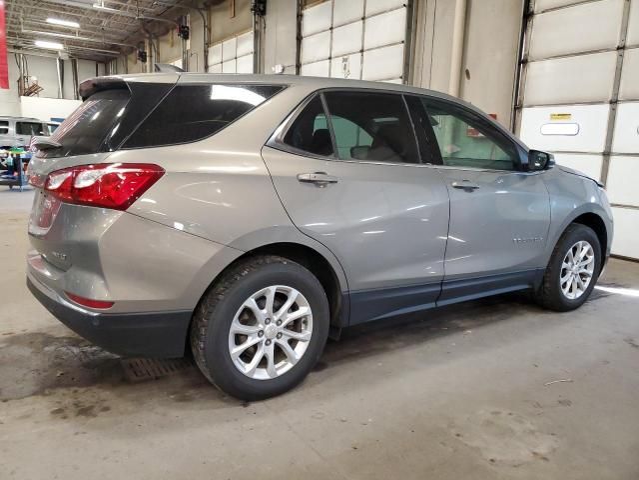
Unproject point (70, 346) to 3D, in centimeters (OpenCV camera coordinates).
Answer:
(-143, 61, 284)

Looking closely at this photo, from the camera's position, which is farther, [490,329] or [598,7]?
[598,7]

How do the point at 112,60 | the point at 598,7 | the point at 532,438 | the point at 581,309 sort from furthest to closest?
the point at 112,60 > the point at 598,7 > the point at 581,309 > the point at 532,438

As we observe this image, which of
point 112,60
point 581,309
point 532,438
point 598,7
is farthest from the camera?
point 112,60

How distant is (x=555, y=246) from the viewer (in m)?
3.48

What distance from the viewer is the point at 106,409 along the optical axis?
2162mm

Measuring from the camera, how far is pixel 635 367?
2.78m

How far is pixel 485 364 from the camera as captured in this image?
9.04 feet

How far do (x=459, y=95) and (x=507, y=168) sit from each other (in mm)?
5062

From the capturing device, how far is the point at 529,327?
11.0 ft

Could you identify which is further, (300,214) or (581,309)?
(581,309)

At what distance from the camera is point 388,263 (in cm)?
252

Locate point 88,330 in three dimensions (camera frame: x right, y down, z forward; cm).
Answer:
(-90, 35, 193)

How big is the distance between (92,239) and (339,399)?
129 cm

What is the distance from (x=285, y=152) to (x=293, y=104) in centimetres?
25

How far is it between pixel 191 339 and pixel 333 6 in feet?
30.5

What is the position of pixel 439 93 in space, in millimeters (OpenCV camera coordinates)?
(720, -875, 2957)

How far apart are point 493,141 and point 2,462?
118 inches

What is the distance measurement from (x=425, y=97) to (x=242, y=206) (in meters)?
1.41

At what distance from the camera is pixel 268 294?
217 centimetres

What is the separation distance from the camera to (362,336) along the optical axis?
10.2ft

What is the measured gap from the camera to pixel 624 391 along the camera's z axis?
2484mm

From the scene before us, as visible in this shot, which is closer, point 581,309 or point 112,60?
point 581,309
